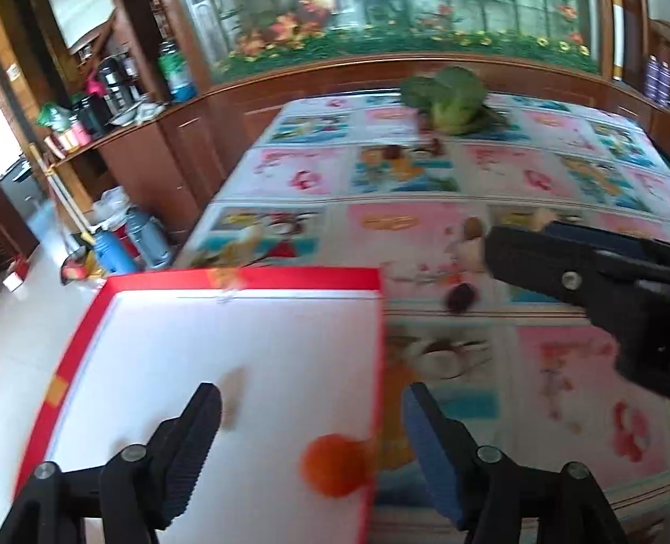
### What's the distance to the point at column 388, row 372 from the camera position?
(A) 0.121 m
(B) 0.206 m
(B)

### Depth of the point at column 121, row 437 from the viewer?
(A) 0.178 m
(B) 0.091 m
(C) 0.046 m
(A)

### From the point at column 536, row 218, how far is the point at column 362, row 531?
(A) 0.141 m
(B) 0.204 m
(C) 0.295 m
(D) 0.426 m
(C)

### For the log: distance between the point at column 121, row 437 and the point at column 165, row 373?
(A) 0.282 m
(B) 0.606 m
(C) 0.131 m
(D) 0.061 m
(D)

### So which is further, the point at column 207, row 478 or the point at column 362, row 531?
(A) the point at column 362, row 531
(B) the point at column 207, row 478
(B)

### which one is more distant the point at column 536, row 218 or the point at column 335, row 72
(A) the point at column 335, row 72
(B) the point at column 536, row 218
(A)

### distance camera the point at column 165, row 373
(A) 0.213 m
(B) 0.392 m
(A)

